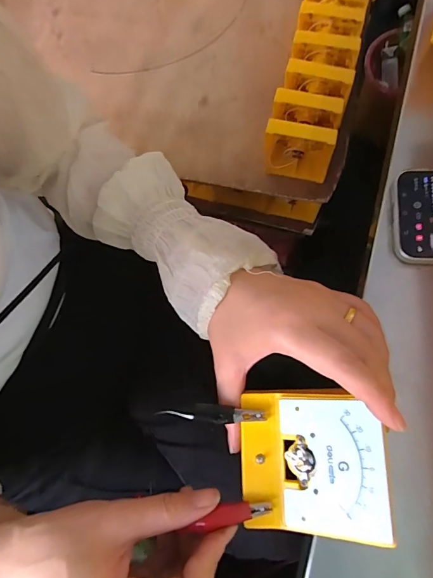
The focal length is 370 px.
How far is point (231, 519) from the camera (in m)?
0.227
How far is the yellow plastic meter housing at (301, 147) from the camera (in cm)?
46.0
